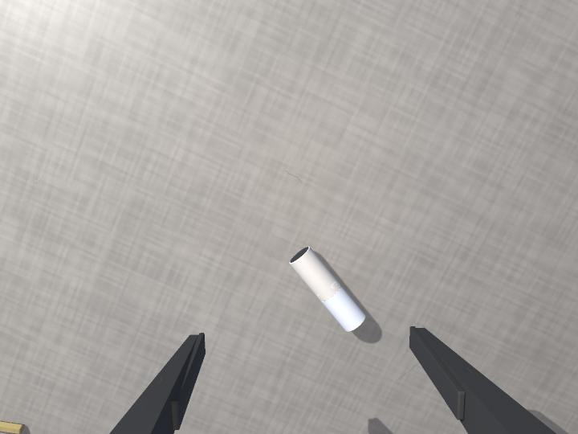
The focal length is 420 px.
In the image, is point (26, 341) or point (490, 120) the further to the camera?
point (26, 341)

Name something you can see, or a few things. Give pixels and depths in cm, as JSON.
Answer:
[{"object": "battery", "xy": [327, 289], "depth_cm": 22.4}]

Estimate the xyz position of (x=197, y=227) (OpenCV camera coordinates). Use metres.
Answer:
(-0.051, 0.006, 0.234)

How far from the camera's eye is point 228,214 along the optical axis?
9.14 inches

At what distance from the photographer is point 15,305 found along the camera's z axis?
243mm

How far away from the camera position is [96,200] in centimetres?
23.2

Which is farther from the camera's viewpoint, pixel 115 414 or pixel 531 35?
pixel 115 414

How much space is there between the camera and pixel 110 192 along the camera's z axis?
9.10 inches

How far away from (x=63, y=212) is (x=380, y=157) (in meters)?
0.176

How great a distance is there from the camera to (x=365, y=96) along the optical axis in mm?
221

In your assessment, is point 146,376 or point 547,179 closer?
point 547,179

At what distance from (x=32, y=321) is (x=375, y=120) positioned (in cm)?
22.6

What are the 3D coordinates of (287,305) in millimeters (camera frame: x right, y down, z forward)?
(-1, 50, 240)

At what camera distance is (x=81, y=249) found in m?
0.237

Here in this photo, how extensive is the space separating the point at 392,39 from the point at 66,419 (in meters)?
0.286

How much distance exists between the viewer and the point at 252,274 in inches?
9.35

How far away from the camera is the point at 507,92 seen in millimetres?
220

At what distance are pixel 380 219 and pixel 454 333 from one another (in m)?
0.080
